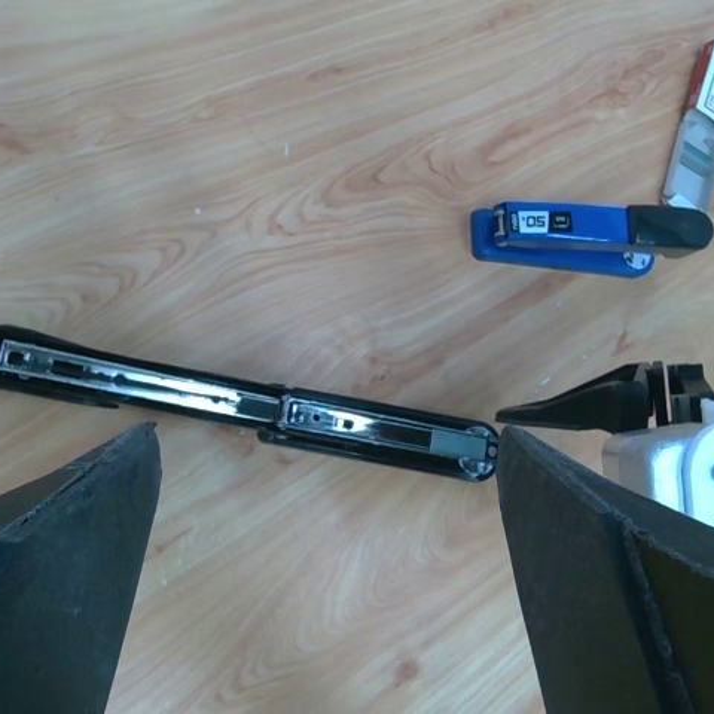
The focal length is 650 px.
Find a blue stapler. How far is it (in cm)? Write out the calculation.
Pixel: (564, 237)
Edges: (471, 237), (708, 243)
Apparent span = √((708 - 471)² + (243 - 237)²) = 237 px
Real span ≈ 15.0 cm
Distance from the camera = focal length × real span / apparent span = 650 × 15.0 / 237 = 41.1 cm
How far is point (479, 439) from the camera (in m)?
0.36
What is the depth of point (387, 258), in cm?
38.3
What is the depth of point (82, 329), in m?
0.31
